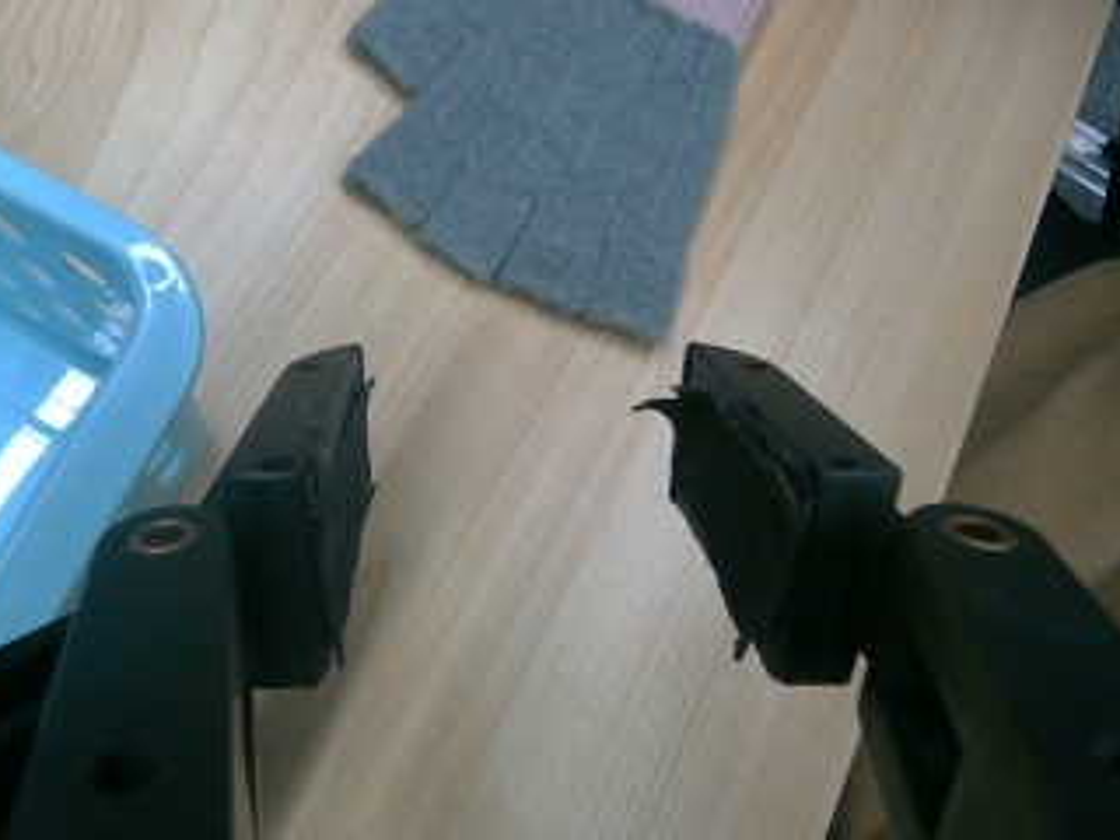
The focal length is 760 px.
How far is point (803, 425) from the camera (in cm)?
8.5
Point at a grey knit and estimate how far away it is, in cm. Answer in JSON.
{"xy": [540, 166], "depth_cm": 21.2}
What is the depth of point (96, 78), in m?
0.20
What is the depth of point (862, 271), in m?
0.22
